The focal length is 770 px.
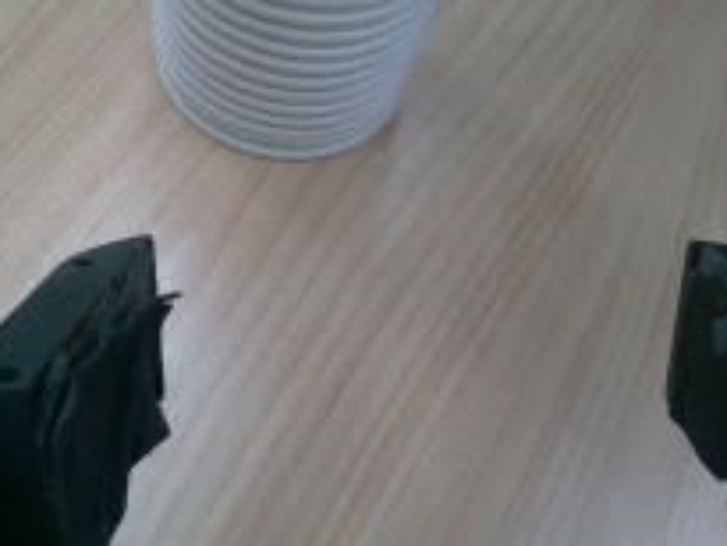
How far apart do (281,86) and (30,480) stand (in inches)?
5.25

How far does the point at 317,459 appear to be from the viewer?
0.592 ft

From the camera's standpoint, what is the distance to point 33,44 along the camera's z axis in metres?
0.213

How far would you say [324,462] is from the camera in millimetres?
180

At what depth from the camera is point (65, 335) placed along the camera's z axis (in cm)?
7.5

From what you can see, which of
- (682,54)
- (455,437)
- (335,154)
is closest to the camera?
(455,437)

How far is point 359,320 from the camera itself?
197 mm

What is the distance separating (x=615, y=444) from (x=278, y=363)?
0.088 meters

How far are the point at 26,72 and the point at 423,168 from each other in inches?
4.47

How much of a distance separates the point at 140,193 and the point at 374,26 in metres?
0.075

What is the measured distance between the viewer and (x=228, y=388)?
0.183 meters

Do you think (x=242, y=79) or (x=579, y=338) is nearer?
(x=242, y=79)

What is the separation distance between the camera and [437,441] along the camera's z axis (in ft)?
0.617

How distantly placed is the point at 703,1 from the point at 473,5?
8.7 centimetres

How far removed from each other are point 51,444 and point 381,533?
0.120 m

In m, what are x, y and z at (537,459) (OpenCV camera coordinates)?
(0.043, 0.046, 0.191)

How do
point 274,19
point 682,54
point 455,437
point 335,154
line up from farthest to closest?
point 682,54 → point 335,154 → point 455,437 → point 274,19

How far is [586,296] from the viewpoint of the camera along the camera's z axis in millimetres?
213

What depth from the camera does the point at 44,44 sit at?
214 mm

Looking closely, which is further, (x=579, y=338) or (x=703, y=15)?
(x=703, y=15)

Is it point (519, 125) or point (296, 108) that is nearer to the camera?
point (296, 108)

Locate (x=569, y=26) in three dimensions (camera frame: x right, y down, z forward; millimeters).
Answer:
(68, -81, 256)

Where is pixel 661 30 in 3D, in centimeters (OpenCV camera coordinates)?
(10.1, -8.2, 26.3)
